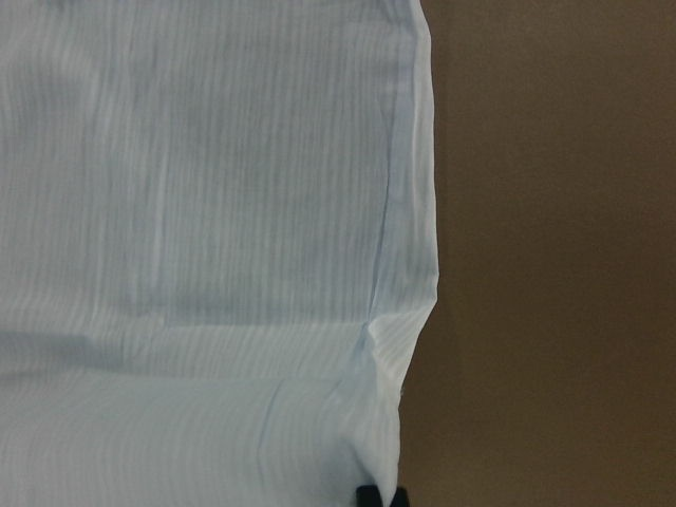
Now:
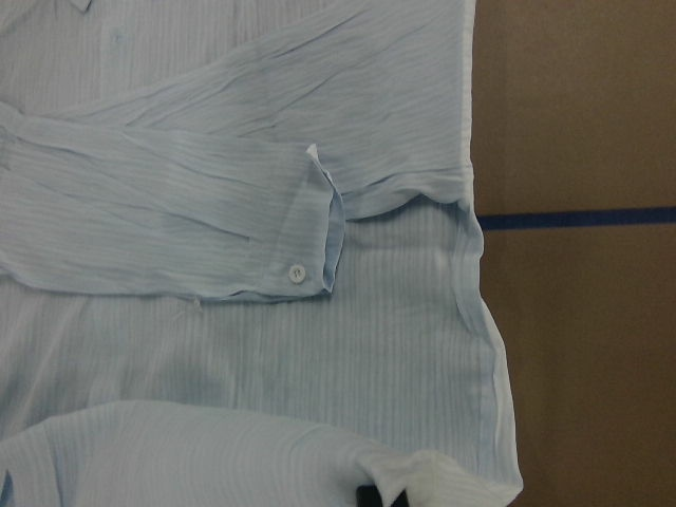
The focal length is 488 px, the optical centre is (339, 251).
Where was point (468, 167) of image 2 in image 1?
out of view
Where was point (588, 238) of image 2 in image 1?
out of view
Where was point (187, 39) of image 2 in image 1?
out of view
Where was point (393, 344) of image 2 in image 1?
[297, 39]
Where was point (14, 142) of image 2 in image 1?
out of view
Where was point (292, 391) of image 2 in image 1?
[167, 94]
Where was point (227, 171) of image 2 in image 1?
out of view
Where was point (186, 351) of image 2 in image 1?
[37, 45]
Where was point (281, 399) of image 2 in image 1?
[154, 104]
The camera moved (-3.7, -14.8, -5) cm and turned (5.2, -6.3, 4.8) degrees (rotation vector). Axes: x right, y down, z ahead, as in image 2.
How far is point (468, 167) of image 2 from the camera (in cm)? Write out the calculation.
Match in image 1: out of view, so can't triangulate
Estimated depth ≈ 30.6 cm
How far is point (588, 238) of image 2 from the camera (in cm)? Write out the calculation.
Match in image 1: out of view, so can't triangulate
Estimated depth ≈ 29.8 cm
